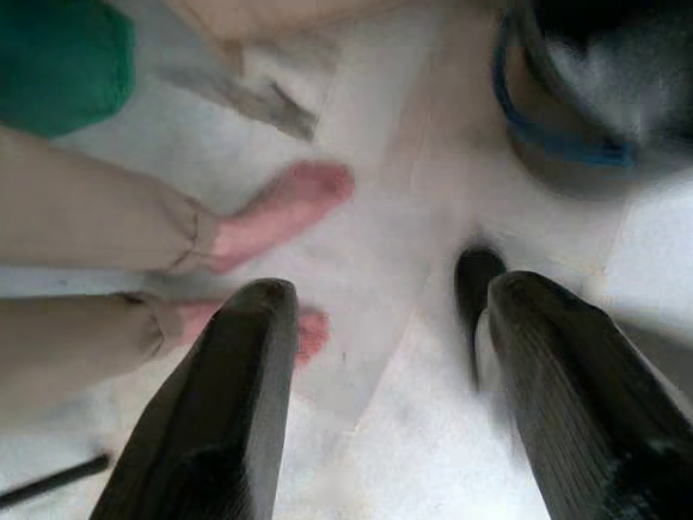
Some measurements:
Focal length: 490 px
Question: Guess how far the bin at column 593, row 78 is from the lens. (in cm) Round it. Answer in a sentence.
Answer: Along the camera's viewing axis, the bin at column 593, row 78 is 58 cm out.

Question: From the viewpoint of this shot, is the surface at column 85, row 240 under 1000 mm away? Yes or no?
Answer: Yes

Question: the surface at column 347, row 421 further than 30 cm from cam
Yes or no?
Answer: Yes

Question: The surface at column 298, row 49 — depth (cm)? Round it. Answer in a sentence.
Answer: The surface at column 298, row 49 lies at roughly 70 cm from the camera.

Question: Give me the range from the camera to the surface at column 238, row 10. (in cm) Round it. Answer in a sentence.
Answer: The depth of the surface at column 238, row 10 is 57 cm.

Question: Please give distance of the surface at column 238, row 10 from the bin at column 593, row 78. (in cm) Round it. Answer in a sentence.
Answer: The straight-line distance between the surface at column 238, row 10 and the bin at column 593, row 78 is 44 cm.

